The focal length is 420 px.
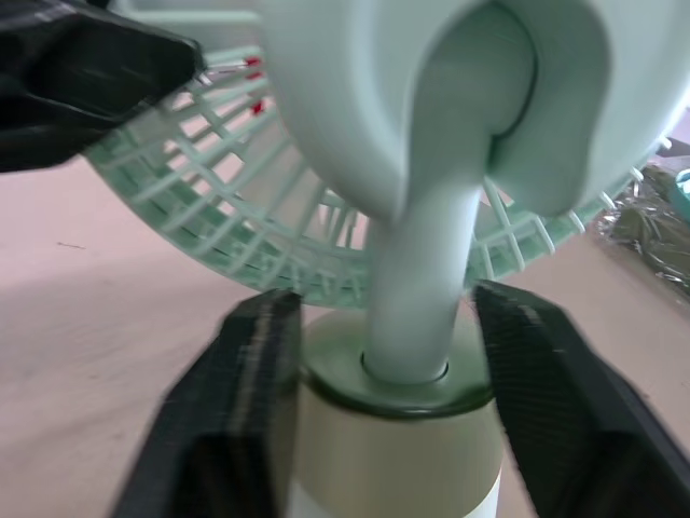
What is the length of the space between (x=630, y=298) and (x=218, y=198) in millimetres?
304

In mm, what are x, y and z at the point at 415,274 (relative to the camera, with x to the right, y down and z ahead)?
(13, 3, 82)

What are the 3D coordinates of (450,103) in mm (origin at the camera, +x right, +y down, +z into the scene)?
(16, -25, 67)

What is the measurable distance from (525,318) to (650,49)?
0.143 ft

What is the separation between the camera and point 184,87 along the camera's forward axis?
0.076m

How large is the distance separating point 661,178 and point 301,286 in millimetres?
317

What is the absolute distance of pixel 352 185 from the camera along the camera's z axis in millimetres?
59

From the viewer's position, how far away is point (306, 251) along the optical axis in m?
0.103

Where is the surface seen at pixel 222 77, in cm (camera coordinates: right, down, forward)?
(-2.5, -3.6, 8.3)

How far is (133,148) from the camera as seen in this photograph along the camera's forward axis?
0.083 m

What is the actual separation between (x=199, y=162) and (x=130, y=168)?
0.014 metres

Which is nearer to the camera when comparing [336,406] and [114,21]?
[114,21]

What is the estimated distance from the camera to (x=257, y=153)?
9.2 centimetres

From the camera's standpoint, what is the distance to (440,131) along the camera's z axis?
2.70 inches

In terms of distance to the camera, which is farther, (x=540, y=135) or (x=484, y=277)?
(x=484, y=277)

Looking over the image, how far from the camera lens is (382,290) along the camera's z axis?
87 mm

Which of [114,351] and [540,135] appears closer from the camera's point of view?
[540,135]

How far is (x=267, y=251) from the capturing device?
0.333 ft

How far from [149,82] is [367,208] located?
0.145ft

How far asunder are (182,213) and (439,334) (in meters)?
0.061

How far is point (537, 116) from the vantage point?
0.064m

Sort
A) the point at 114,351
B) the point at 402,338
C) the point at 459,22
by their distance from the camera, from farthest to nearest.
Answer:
the point at 114,351
the point at 402,338
the point at 459,22

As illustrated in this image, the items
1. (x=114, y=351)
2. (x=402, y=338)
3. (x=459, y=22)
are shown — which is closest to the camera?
(x=459, y=22)
